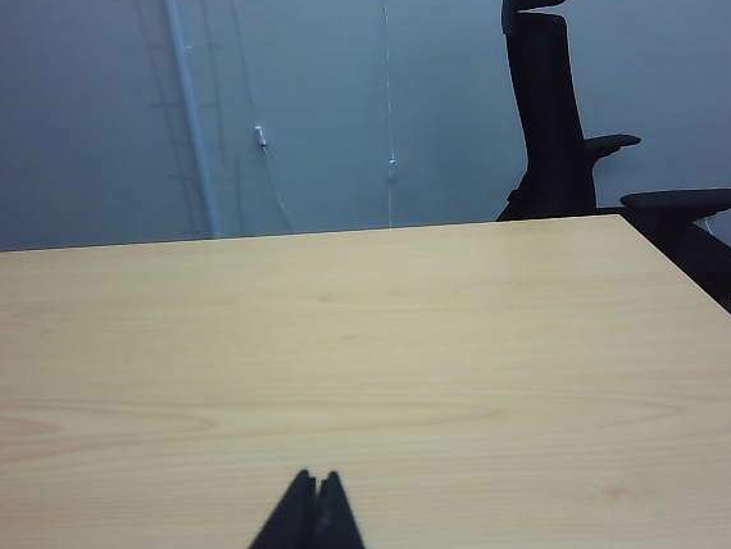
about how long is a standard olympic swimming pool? 50 metres
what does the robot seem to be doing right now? nothing clear, just facing an empty surface
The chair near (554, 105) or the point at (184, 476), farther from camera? chair near (554, 105)
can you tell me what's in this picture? a dark gripper tip pokes in at the bottom over a bare light wood-grain tabletop, with a black office chair and a blue-grey wall with thin cords behind it.
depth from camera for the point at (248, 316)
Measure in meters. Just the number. 0.551
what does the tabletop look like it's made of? light wood or wood laminate
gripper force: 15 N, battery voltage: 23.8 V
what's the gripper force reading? 15 N
